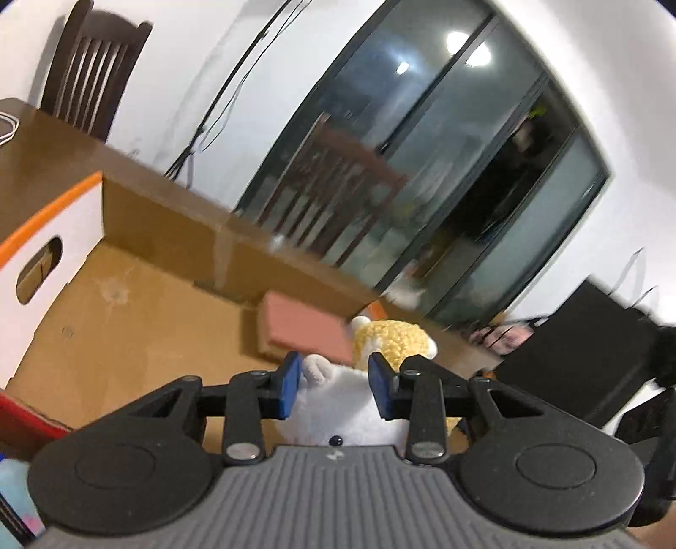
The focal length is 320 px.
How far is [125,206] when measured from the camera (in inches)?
9.56

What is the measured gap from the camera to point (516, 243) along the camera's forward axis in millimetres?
2250

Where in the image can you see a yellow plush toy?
(393,342)

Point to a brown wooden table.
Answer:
(64, 148)

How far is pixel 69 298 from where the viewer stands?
0.185 meters

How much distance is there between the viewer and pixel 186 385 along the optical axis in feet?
0.290

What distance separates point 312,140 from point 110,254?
0.927m

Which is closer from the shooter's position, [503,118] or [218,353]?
[218,353]

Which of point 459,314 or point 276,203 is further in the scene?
point 459,314

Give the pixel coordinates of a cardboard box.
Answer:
[126, 312]

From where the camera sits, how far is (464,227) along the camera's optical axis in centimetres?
225.7

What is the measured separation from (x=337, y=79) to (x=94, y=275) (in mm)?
1811

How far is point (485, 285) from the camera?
2.444 m

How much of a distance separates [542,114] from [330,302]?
2.491 metres

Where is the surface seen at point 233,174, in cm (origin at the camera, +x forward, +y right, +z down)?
(168.8, -59.9, -62.4)

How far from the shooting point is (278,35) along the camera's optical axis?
1.264 m

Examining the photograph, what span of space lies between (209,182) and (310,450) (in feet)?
6.191

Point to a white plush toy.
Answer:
(338, 405)

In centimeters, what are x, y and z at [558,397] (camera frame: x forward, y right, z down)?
(44.6, 40.6, 21.0)

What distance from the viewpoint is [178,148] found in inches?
60.57

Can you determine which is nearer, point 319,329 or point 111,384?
point 111,384
